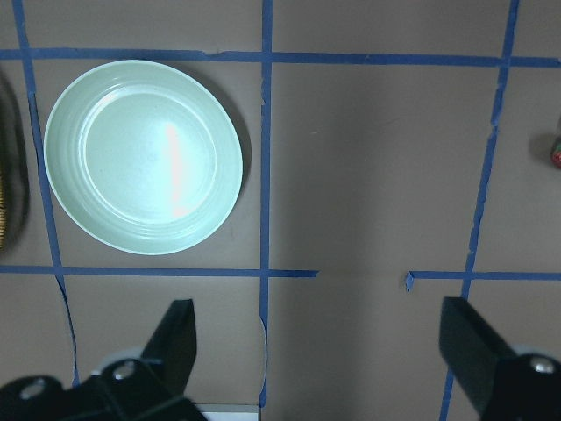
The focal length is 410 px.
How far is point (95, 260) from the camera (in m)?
0.472
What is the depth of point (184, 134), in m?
0.424
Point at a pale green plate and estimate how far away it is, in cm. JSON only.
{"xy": [143, 153], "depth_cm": 43.0}
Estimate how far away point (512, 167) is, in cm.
44.3
